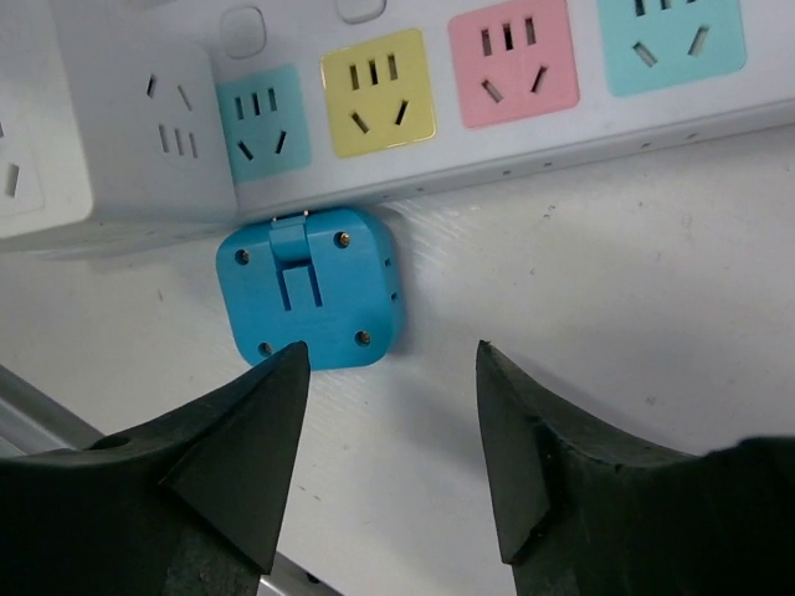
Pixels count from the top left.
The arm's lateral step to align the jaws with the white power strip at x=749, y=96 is 9.6 centimetres right.
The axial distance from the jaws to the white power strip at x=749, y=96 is 4.2 centimetres.
